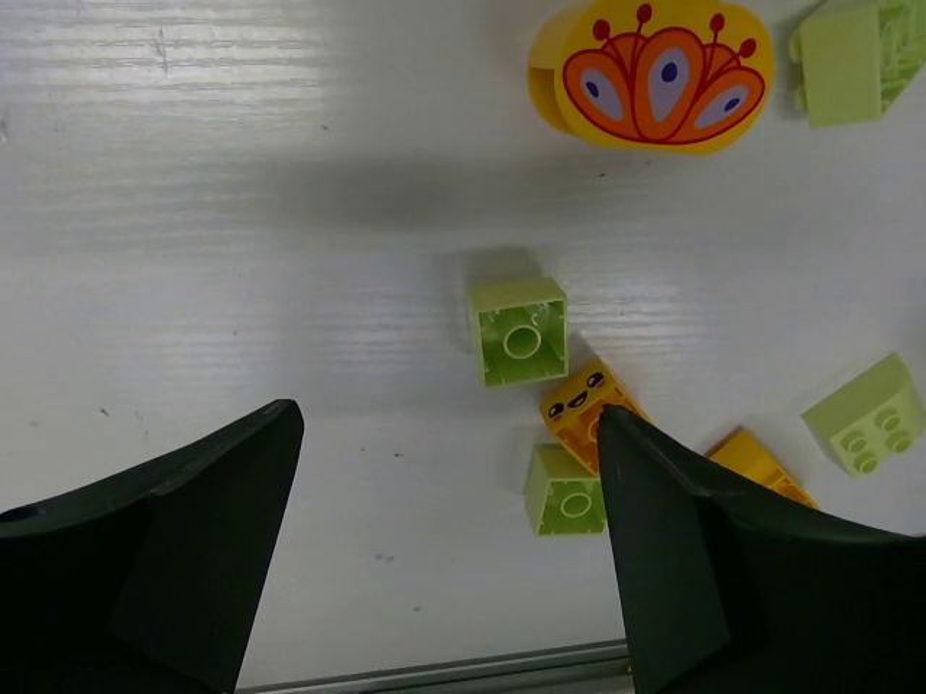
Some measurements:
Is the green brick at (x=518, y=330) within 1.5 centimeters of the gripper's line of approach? No
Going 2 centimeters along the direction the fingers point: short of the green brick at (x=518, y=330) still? Yes
